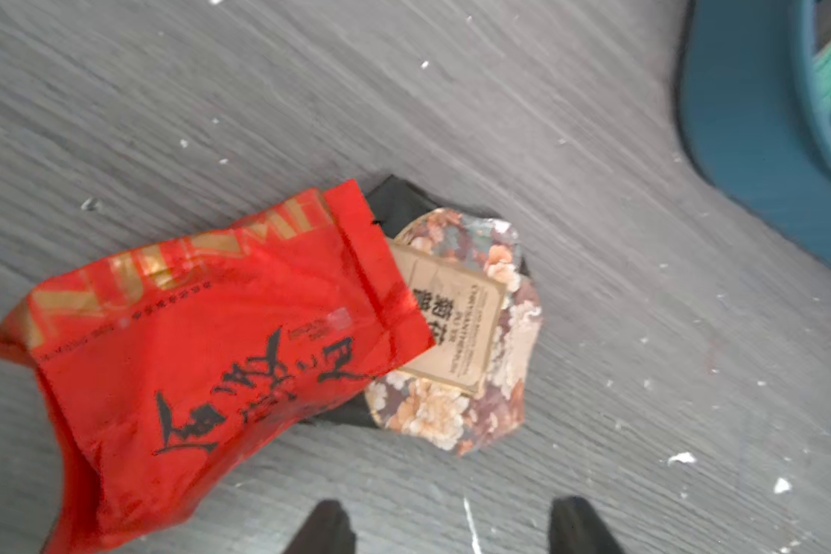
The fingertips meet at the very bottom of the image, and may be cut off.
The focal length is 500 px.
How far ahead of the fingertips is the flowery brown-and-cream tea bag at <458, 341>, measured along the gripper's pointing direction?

The flowery brown-and-cream tea bag at <458, 341>: 7 centimetres.

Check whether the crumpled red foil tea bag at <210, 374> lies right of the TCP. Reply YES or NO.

NO.

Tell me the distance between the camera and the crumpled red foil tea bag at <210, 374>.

I'd say 11 centimetres.

